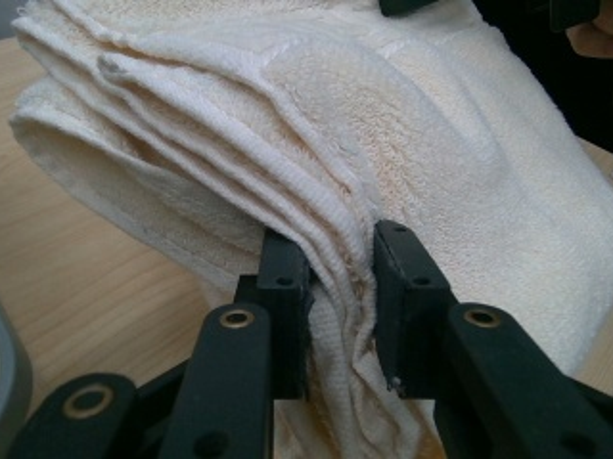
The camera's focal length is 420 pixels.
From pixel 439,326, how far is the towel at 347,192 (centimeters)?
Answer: 3.7cm
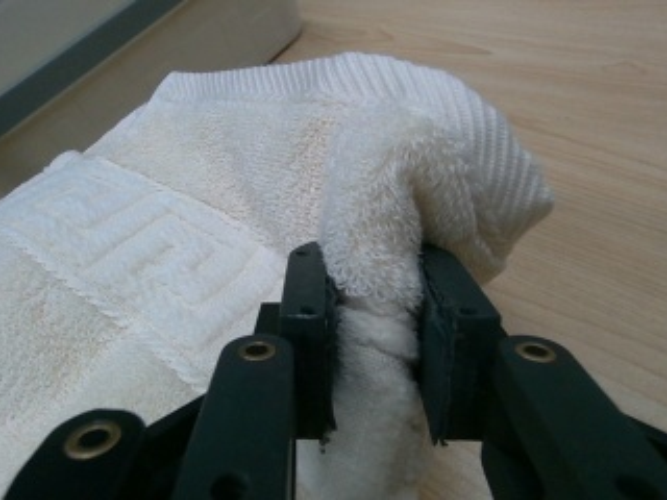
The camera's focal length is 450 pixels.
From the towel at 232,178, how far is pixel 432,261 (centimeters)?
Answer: 6.0cm
